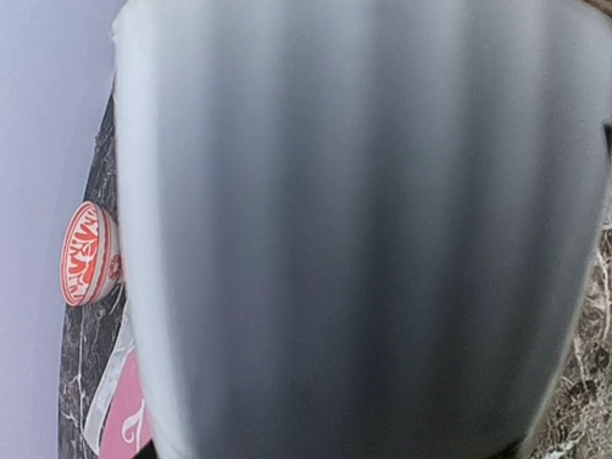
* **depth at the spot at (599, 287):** 16.4 cm
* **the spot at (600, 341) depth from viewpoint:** 15.8 cm
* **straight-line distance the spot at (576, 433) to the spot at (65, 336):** 62.0 cm
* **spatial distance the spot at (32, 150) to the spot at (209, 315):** 64.9 cm
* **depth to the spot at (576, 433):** 15.4 cm
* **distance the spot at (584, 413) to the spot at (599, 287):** 6.1 cm
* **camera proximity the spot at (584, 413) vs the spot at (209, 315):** the spot at (209, 315)
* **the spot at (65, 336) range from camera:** 53.8 cm
